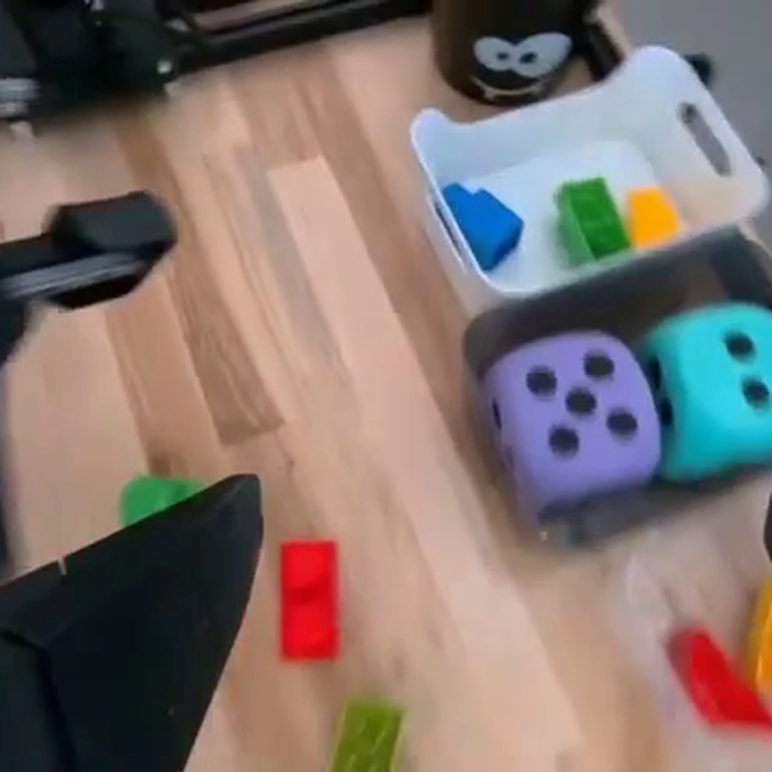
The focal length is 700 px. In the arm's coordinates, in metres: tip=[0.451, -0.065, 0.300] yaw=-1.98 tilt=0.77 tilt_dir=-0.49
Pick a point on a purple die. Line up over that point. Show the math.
Purple die: pixel (565, 387)
Where the gripper would land: (429, 637)
Gap right in the picture ≈ 0.065 m
Gap up in the picture ≈ 0.117 m
Picture right, in the arm's axes = (cos(yaw), sin(yaw)) = (cos(-1.98), sin(-1.98)) = (-0.398, -0.917)
Picture up, in the arm's axes = (-sin(yaw), cos(yaw)) = (0.917, -0.398)
Move = gap right * picture right + gap up * picture up = 0.065 * (-0.398, -0.917) + 0.117 * (0.917, -0.398) = (0.081, -0.106) m
Target = tip + move = (0.451, -0.065) + (0.081, -0.106) = (0.532, -0.171) m
Distance to move = sqrt(0.081^2 + (-0.106)^2) = 0.133 m
Lined up to begin with (within 0.02 m)? 0.133 >= 0.02, so no
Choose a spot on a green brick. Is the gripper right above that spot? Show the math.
Green brick: pixel (592, 234)
Where the gripper would land: (429, 637)
Gap right in the picture ≈ 0.099 m
Gap up in the picture ≈ 0.239 m
Picture right, in the arm's axes = (cos(yaw), sin(yaw)) = (cos(-1.98), sin(-1.98)) = (-0.398, -0.917)
Picture up, in the arm's axes = (-sin(yaw), cos(yaw)) = (0.917, -0.398)
Move = gap right * picture right + gap up * picture up = 0.099 * (-0.398, -0.917) + 0.239 * (0.917, -0.398) = (0.180, -0.186) m
Target = tip + move = (0.451, -0.065) + (0.180, -0.186) = (0.631, -0.251) m
Distance to move = sqrt(0.180^2 + (-0.186)^2) = 0.259 m
Lined up (within 0.02 m)? 0.259 >= 0.02, so no
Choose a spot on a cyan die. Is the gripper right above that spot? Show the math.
Cyan die: pixel (725, 361)
Where the gripper would land: (429, 637)
Gap right in the picture ≈ 0.155 m
Gap up in the picture ≈ 0.136 m
Picture right, in the arm's axes = (cos(yaw), sin(yaw)) = (cos(-1.98), sin(-1.98)) = (-0.398, -0.917)
Picture up, in the arm's axes = (-sin(yaw), cos(yaw)) = (0.917, -0.398)
Move = gap right * picture right + gap up * picture up = 0.155 * (-0.398, -0.917) + 0.136 * (0.917, -0.398) = (0.063, -0.196) m
Target = tip + move = (0.451, -0.065) + (0.063, -0.196) = (0.514, -0.261) m
Distance to move = sqrt(0.063^2 + (-0.196)^2) = 0.206 m
Lined up (within 0.02 m)? 0.206 >= 0.02, so no
